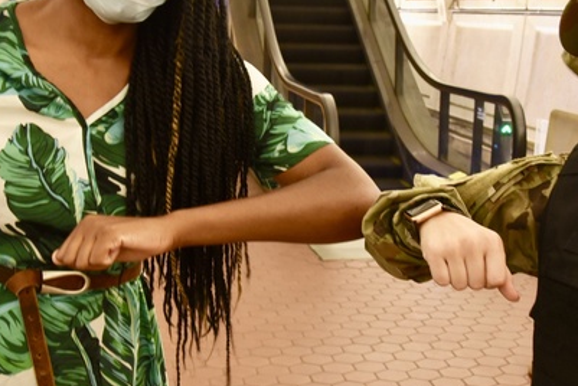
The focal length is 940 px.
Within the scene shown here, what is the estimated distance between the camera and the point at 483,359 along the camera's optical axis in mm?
4833

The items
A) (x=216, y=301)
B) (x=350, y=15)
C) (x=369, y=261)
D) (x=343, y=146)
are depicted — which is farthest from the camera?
(x=350, y=15)

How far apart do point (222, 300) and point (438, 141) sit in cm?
679

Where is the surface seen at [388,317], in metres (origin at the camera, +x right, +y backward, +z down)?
(0.59, -5.51, 0.74)

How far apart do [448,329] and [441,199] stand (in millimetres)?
4048

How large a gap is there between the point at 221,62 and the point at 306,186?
0.81 ft

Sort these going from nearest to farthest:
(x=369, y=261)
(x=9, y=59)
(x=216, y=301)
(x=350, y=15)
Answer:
(x=9, y=59), (x=216, y=301), (x=369, y=261), (x=350, y=15)

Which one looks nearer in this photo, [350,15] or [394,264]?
[394,264]

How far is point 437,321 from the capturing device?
214 inches

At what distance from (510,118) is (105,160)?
20.1 ft

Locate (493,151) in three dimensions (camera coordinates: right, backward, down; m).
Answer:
(1.60, -7.20, -0.32)

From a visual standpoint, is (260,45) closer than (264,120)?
No

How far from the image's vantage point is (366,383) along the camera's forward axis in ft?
14.8

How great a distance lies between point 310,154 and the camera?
1.52 meters

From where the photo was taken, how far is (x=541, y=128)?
8.28 metres

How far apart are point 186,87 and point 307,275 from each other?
497 centimetres

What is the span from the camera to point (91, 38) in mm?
1454

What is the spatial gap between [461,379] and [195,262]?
324 cm

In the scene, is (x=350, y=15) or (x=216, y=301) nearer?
(x=216, y=301)

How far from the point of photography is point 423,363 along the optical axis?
477 centimetres

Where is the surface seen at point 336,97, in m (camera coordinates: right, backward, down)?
(0.47, -9.08, -0.93)

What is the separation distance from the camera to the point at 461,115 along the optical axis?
8.29 m

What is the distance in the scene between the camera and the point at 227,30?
5.18 ft
